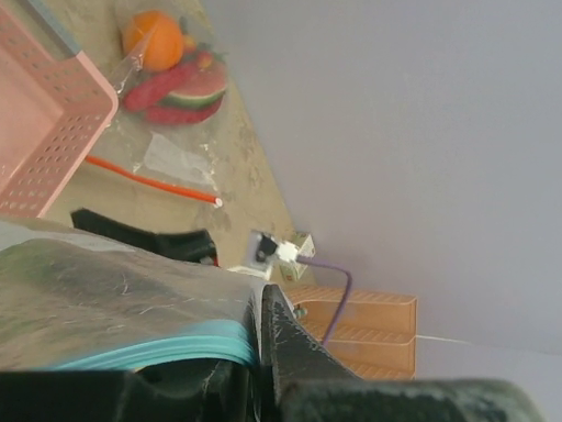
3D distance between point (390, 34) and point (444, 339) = 778 mm
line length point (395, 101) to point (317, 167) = 214 mm
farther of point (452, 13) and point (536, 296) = point (536, 296)
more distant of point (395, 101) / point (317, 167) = point (317, 167)
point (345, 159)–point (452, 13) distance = 312 mm
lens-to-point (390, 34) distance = 636 mm
